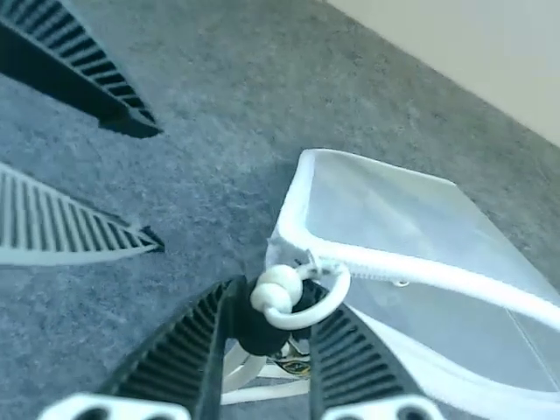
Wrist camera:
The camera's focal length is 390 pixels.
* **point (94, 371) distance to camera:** 0.201 meters.
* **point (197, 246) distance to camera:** 0.253 meters.
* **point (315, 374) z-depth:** 0.083 meters.
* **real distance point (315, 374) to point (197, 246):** 0.183 meters.
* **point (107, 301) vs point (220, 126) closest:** Point (107, 301).
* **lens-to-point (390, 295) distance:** 0.261 meters.
